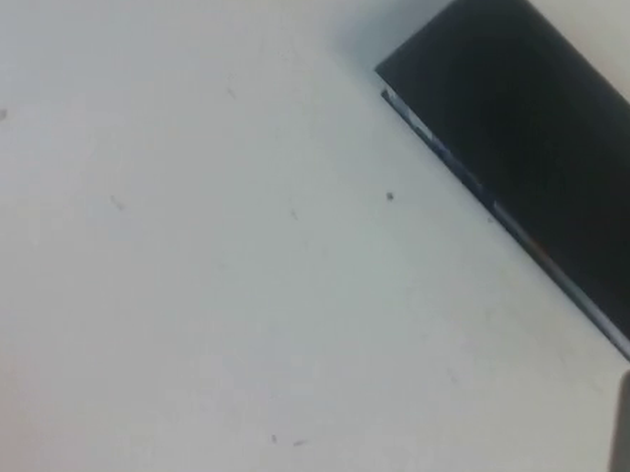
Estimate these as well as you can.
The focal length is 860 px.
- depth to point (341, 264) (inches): 16
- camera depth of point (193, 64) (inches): 17
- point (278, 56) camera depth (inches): 17
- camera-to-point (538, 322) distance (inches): 15
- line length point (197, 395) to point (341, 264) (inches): 4
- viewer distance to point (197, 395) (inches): 16
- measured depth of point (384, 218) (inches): 16
